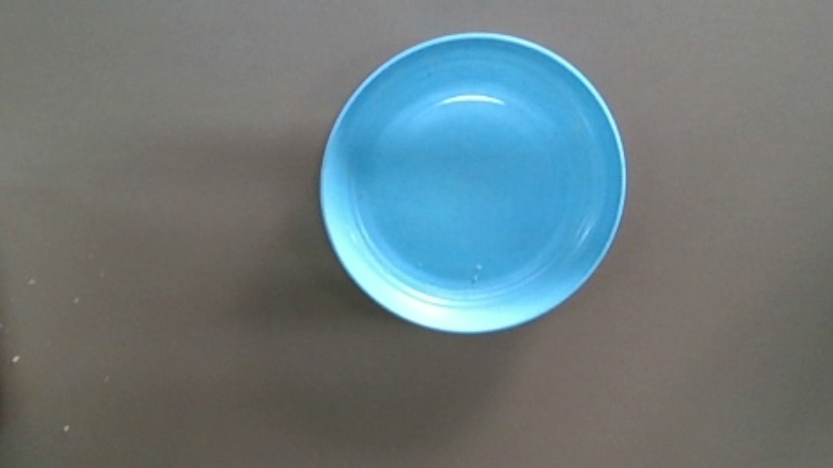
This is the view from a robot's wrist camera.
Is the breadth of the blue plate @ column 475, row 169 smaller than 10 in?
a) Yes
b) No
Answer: a)
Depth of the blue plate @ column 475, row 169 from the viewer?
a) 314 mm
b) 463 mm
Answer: b)
